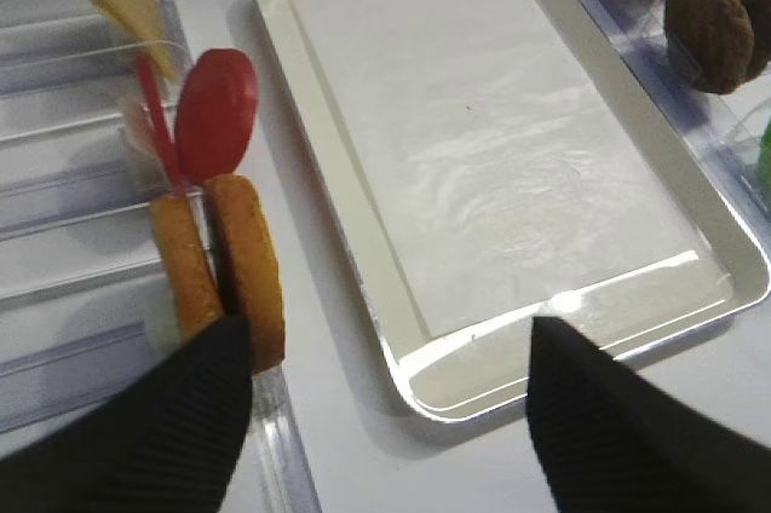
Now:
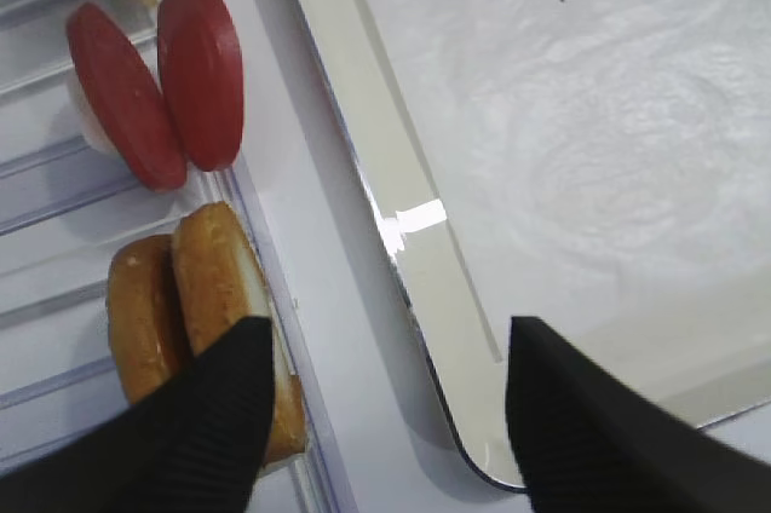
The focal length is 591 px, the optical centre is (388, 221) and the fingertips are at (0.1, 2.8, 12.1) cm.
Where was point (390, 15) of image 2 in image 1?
[349, 104]
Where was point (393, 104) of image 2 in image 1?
[349, 158]
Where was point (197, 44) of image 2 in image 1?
[226, 88]
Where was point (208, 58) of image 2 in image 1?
[232, 98]
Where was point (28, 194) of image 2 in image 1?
[39, 207]
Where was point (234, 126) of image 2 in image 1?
[243, 144]
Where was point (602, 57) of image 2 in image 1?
[495, 143]
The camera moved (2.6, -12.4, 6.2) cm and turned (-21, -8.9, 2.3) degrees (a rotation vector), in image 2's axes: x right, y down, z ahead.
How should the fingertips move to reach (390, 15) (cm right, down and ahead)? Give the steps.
Match in image 1: (349, 104)
Lens distortion: small
Without the rotation = (349, 104) rotated by (21, 8.9, -2.3) degrees = (433, -152)
Shift in y = -152 - 15 = -167 px
Pixels from centre = -152 - 221 = -373 px
Depth = (focal length · move down - pixels from centre · move ahead) / shift = (591 · (-12.4) - (-373) · 6.2) / (-167) = (-7328.4 - (-2312.6)) / (-167) = -5015.8 / (-167) = 30.0 cm
Right of the camera = (x - centre x) · depth / focal length = (390 - 388) · 30.0 / 591 = 0.1 cm
Down from the camera = (y - centre y) · depth / focal length = (15 - 221) · 30.0 / 591 = -10.5 cm
Offset = (right, down, depth) - fingertips = (0.1, -10.5, 30.0) - (0.1, 2.8, 12.1) = (0.0, -13.3, 17.9) cm
Between the fingers? no
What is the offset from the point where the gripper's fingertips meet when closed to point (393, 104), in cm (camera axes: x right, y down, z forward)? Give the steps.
Match in image 1: (349, 158)
Lens distortion: small
Without the rotation = (349, 158) rotated by (21, 8.9, -2.3) degrees = (435, -82)
Shift in y = -82 - 104 = -186 px
Pixels from centre = -82 - 221 = -303 px
Depth = (focal length · move down - pixels from centre · move ahead) / shift = (591 · (-12.4) - (-303) · 6.2) / (-186) = (-7328.4 - (-1878.6)) / (-186) = -5449.8 / (-186) = 29.3 cm
Right of the camera = (x - centre x) · depth / focal length = (393 - 388) · 29.3 / 591 = 0.2 cm
Down from the camera = (y - centre y) · depth / focal length = (104 - 221) · 29.3 / 591 = -5.8 cm
Offset = (right, down, depth) - fingertips = (0.2, -5.8, 29.3) - (0.1, 2.8, 12.1) = (0.1, -8.6, 17.2) cm
Between the fingers? no
